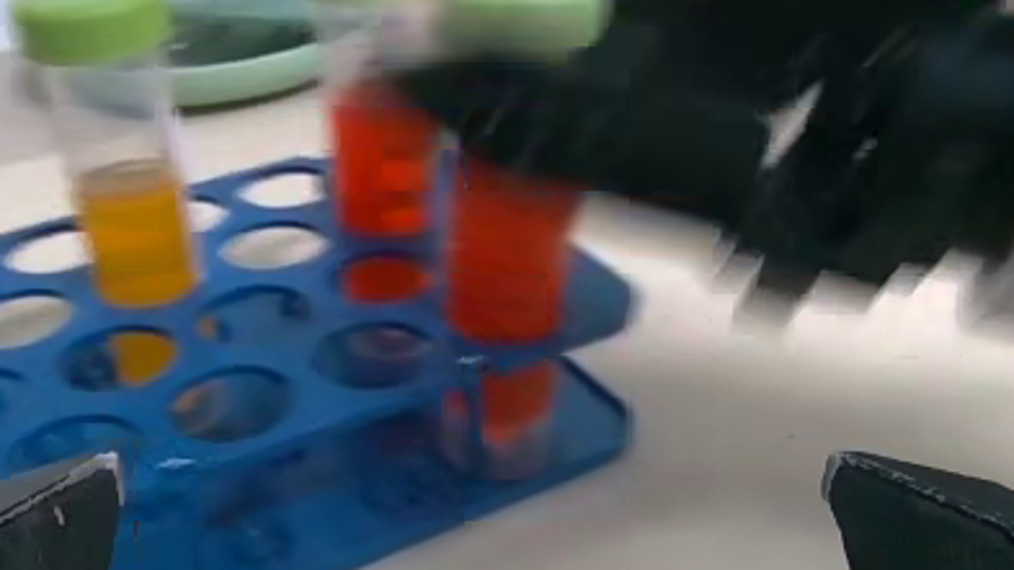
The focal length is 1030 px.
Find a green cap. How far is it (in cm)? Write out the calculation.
Position in the image: (91, 16)
Edge pixels: (15, 29), (166, 8)
Apparent span = √((166 − 15)² + (29 − 8)²) = 152 px
Actual span ≈ 3.2 cm
Depth = focal length × actual span ÷ apparent span = 1030 × 3.2 ÷ 152 = 21.7 cm
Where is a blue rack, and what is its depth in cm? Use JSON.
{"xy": [241, 537], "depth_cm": 24.9}
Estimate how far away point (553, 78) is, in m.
0.187
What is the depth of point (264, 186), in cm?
34.5
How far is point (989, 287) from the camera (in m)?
0.179
